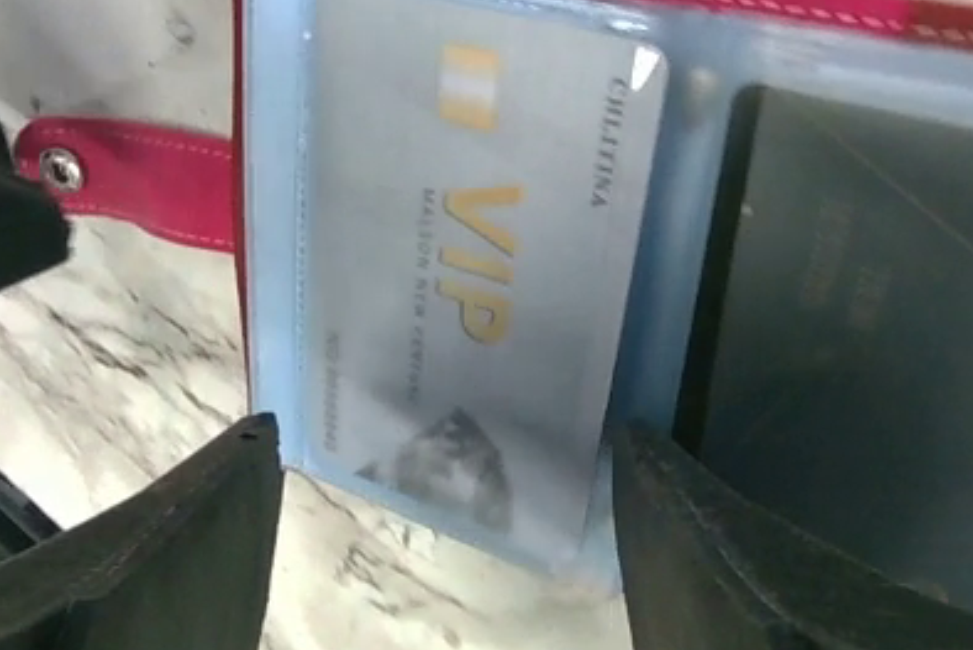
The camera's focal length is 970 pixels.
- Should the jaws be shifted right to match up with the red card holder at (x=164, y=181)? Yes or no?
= no
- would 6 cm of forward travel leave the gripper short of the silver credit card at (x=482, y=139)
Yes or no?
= no
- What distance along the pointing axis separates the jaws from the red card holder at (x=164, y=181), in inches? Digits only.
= 2.3
